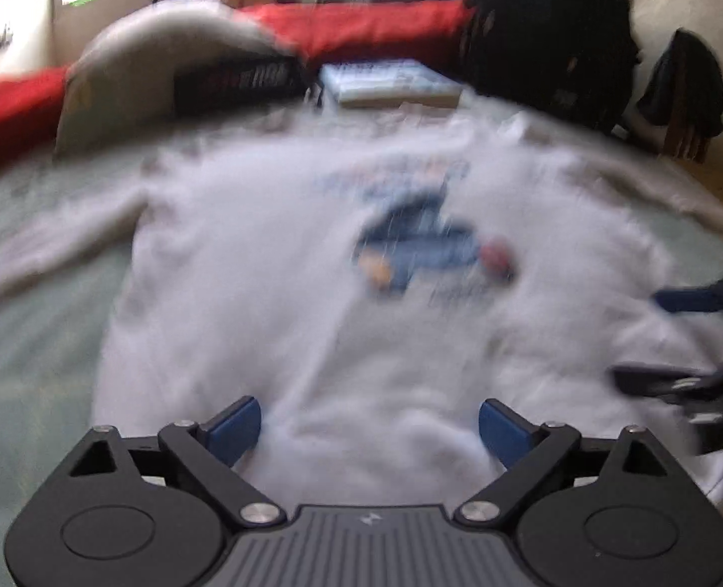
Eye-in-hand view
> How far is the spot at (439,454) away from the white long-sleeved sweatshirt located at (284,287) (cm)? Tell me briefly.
Best guess: 11.8 cm.
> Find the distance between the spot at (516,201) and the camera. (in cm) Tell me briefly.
28.5 cm.
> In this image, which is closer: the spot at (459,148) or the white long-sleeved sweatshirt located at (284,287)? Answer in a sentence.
The white long-sleeved sweatshirt located at (284,287) is closer.
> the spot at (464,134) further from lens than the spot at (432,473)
yes
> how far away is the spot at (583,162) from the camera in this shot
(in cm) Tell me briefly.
Roughly 33.2 cm from the viewpoint.
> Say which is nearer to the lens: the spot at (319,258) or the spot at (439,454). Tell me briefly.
Closer: the spot at (439,454)
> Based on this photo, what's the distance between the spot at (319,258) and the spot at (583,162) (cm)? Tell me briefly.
approx 31.0 cm
